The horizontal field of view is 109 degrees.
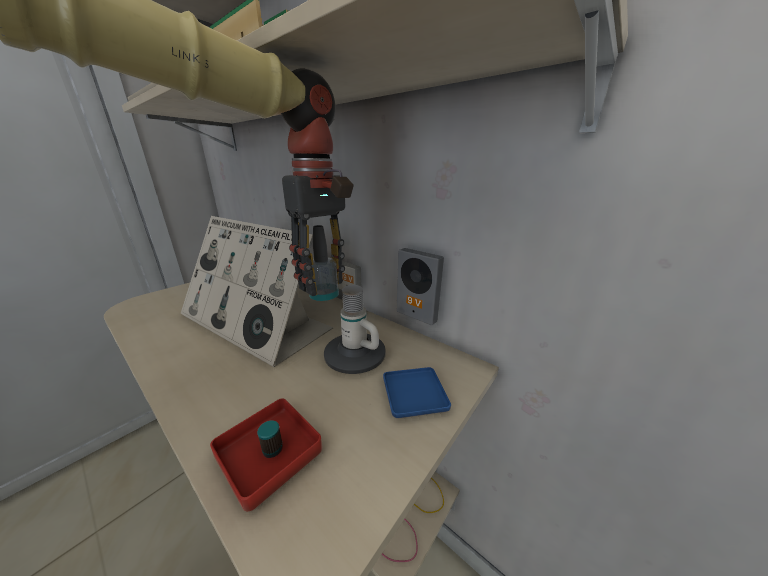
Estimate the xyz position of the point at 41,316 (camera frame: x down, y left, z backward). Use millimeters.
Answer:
(104, 1246, -994)

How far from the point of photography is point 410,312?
0.690 m

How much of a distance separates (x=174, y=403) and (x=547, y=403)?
0.727 m

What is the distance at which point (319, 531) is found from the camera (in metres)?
0.331

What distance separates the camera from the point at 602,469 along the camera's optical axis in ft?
1.747

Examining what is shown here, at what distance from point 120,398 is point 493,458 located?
157.6 cm

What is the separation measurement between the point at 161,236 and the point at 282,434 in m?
1.180

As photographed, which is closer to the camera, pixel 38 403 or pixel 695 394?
pixel 695 394

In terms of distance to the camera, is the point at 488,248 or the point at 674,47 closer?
the point at 674,47

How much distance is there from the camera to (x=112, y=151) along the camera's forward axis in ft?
3.348

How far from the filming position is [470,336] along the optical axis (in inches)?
24.86

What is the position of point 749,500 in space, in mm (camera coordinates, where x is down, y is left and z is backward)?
(317, -546, -408)

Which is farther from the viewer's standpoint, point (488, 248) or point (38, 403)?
point (38, 403)

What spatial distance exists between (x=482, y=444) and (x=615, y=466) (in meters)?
0.274

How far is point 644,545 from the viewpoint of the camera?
526 millimetres

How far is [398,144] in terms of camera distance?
23.54 inches

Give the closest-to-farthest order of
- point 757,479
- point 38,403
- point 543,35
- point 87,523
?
point 543,35 → point 757,479 → point 87,523 → point 38,403

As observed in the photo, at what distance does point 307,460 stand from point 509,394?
0.448 metres

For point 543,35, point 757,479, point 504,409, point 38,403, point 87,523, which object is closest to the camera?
point 543,35

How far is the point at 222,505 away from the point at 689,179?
73.4cm

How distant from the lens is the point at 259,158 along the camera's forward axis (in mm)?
961

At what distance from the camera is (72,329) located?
106.5 cm

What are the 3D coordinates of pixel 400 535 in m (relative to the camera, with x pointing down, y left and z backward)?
(0.650, -0.043, -0.717)
